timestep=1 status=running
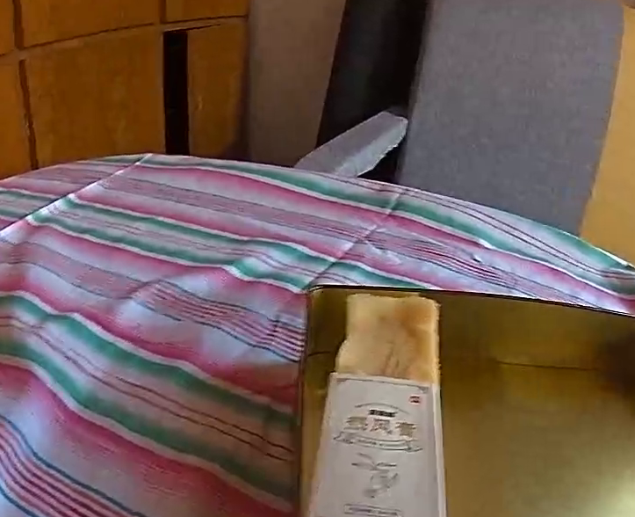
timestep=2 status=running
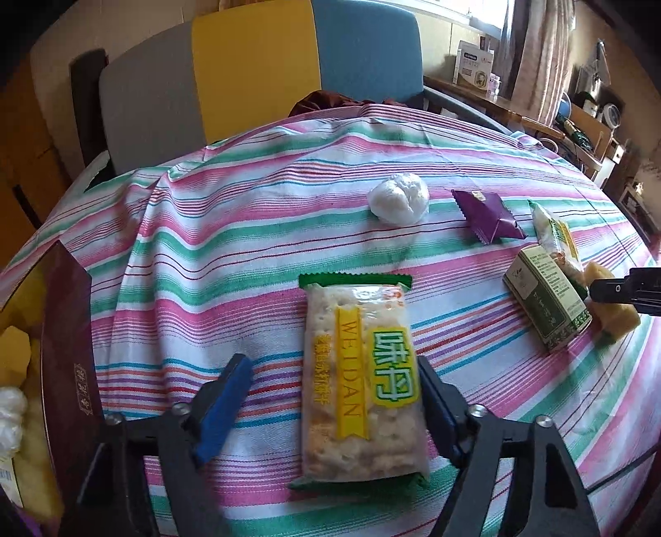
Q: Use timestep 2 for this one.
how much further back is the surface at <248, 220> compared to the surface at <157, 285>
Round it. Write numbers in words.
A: Five centimetres
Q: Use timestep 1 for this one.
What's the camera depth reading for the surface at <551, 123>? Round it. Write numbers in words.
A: Ninety-four centimetres
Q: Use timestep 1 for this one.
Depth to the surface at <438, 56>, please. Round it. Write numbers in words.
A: One hundred one centimetres
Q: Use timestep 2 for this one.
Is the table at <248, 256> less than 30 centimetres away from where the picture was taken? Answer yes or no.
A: Yes
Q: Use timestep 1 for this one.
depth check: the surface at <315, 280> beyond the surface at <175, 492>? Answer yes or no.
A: Yes
